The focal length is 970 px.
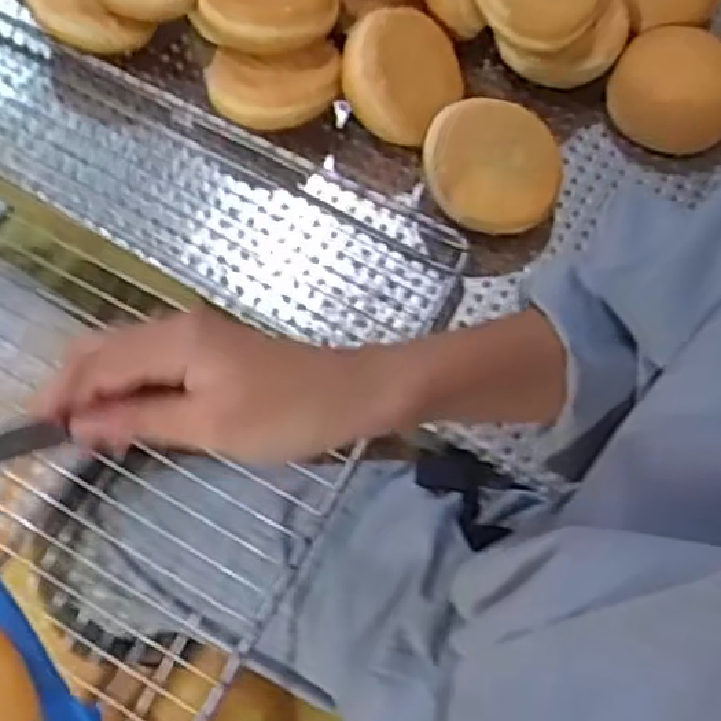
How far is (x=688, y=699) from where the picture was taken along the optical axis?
0.223 m

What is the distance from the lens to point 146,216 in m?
0.683

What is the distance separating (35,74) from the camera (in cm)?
73.0

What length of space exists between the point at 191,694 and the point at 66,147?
397 millimetres

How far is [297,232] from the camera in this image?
0.696m

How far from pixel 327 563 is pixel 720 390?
1.199 ft

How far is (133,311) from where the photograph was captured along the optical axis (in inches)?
25.35

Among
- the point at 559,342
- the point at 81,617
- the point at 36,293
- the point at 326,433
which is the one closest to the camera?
the point at 326,433

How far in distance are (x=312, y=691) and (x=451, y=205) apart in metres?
0.353

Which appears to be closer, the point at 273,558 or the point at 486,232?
the point at 273,558

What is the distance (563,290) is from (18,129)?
1.512 ft

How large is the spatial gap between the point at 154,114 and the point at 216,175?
67 millimetres

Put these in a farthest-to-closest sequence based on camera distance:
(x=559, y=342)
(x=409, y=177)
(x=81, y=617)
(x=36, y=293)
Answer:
1. (x=409, y=177)
2. (x=36, y=293)
3. (x=81, y=617)
4. (x=559, y=342)

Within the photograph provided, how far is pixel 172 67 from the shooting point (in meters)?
0.759

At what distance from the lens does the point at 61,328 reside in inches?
25.54

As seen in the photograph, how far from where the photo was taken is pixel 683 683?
0.225 m

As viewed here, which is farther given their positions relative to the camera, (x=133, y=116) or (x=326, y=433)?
(x=133, y=116)

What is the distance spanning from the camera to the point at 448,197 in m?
0.691

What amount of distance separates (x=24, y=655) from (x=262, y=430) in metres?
0.116

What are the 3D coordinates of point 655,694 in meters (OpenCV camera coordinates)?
(0.069, 0.078, 0.234)

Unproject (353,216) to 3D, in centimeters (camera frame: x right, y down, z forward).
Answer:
(-0.5, -10.7, 71.9)

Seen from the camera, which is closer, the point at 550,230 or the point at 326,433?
the point at 326,433

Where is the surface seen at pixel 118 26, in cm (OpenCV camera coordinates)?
(-17.6, -24.3, 69.1)
